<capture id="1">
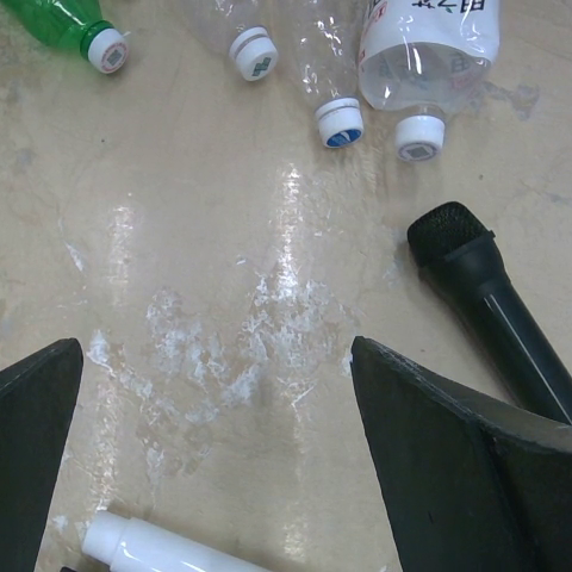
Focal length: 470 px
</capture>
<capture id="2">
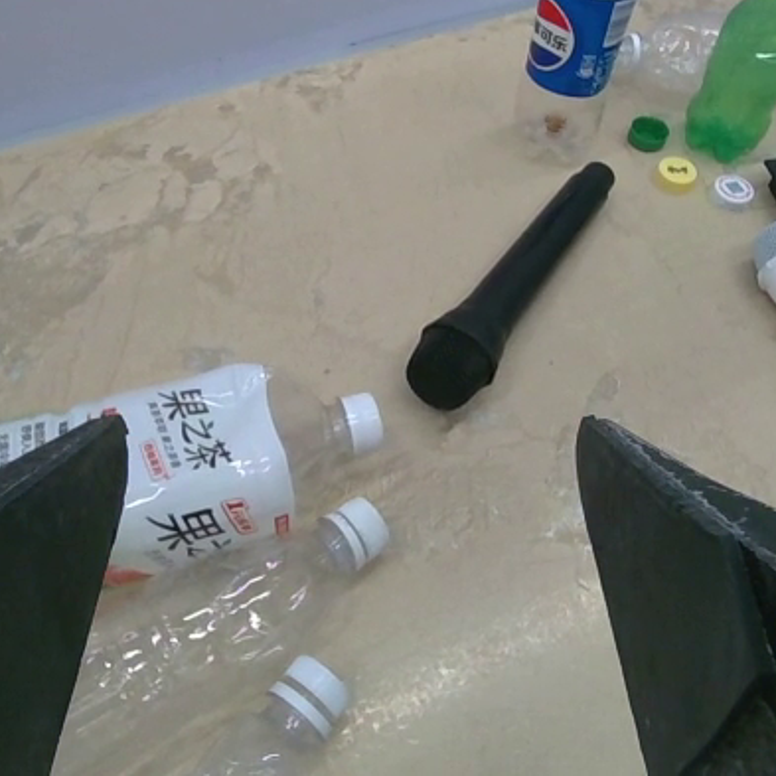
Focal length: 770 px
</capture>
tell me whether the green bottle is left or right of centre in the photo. right
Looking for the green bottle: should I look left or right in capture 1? left
